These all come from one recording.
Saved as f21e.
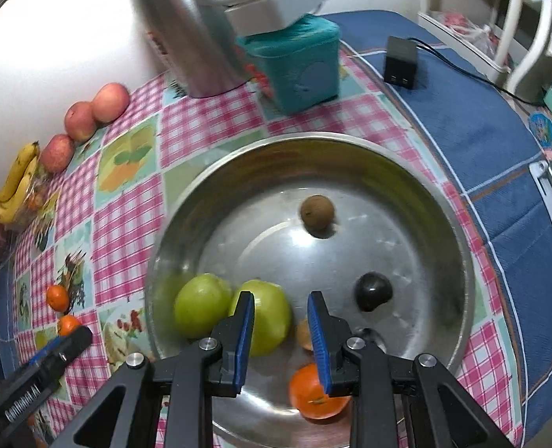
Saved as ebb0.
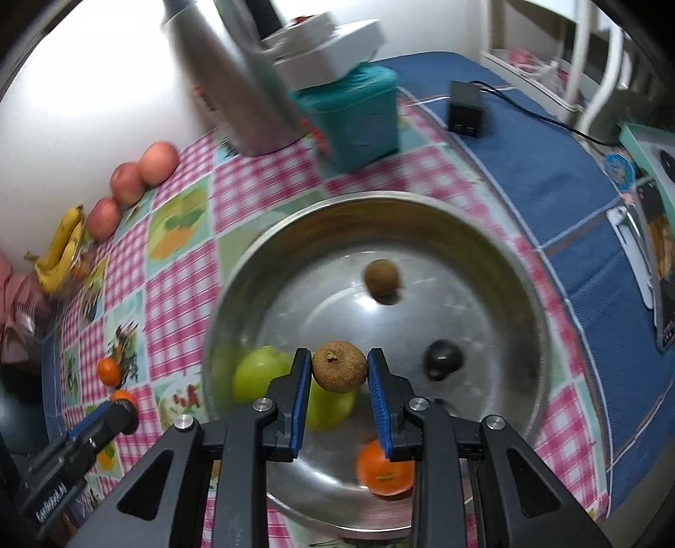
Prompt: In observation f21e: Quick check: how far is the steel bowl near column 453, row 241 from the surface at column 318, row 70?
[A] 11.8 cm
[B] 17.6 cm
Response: B

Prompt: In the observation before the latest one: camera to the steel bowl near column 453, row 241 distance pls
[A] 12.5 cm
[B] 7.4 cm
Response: A

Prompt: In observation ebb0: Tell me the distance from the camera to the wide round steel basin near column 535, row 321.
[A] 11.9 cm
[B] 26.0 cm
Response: A

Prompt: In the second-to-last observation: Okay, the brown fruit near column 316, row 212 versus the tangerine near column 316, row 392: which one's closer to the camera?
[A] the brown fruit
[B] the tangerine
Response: B

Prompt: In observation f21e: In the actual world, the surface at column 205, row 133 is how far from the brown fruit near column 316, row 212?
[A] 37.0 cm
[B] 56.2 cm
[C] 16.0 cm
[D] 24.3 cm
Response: C

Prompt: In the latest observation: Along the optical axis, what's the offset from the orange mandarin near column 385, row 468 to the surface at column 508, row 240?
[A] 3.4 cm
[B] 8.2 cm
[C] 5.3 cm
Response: C

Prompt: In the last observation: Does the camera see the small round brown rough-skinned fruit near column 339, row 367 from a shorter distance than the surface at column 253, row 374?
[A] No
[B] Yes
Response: B

